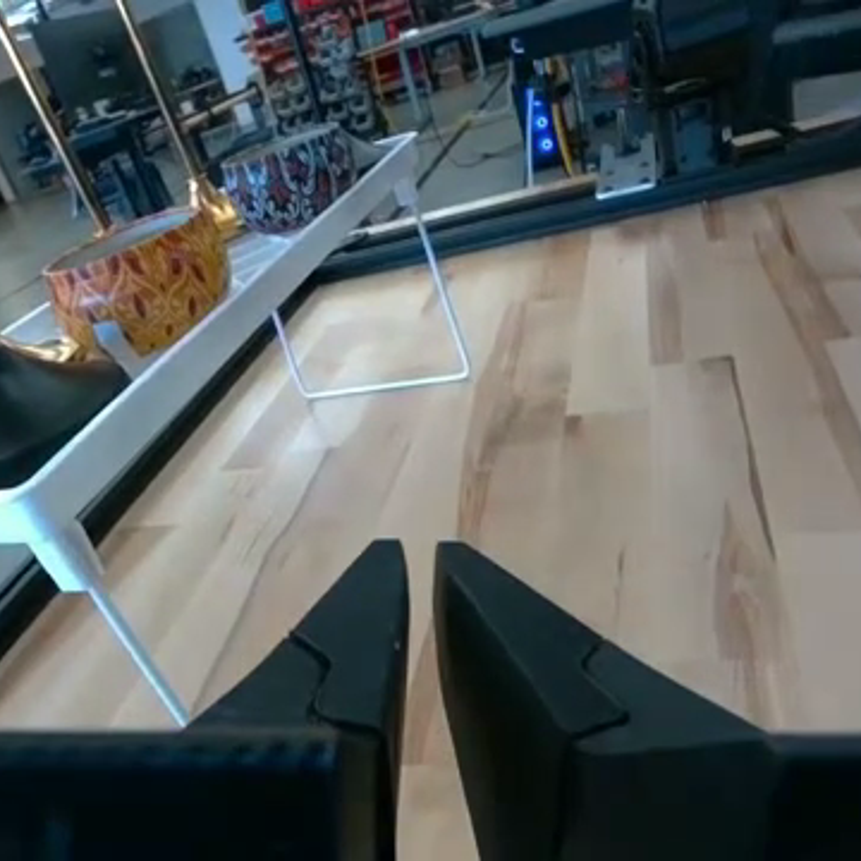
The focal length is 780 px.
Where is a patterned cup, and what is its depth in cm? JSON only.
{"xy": [142, 278], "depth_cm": 25.0}
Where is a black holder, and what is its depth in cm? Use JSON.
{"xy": [25, 402], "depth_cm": 21.2}
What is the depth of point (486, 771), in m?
0.080
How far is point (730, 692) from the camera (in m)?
0.249
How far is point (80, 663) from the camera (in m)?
0.387
